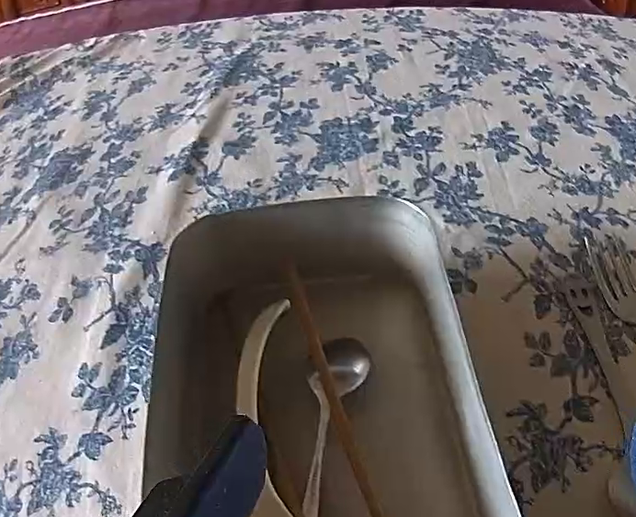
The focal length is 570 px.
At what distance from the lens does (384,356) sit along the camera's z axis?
10.52 inches

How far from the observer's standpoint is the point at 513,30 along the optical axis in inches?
21.67

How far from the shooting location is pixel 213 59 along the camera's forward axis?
0.536 metres

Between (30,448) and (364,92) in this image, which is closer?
(30,448)

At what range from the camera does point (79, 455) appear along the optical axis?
0.244m

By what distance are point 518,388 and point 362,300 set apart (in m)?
0.091

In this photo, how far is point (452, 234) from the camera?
325mm

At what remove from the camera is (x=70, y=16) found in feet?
3.549

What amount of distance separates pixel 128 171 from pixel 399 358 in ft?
0.843

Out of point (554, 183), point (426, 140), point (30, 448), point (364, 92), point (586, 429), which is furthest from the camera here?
point (364, 92)

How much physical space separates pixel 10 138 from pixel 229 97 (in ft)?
0.722

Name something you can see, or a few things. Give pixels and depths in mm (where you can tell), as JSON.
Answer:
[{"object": "metal tray", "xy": [480, 438]}, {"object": "metal spoon", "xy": [342, 374], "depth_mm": 258}, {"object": "dark chopstick", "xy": [353, 455], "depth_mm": 232}]

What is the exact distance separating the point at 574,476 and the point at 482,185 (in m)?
0.205

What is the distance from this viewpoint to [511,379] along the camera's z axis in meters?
0.251

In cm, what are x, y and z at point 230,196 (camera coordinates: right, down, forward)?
(-5.9, -4.0, 36.9)

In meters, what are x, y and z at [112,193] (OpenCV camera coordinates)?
(-0.150, -0.046, 0.390)

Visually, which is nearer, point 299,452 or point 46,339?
point 299,452

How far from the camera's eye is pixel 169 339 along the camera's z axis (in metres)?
0.230
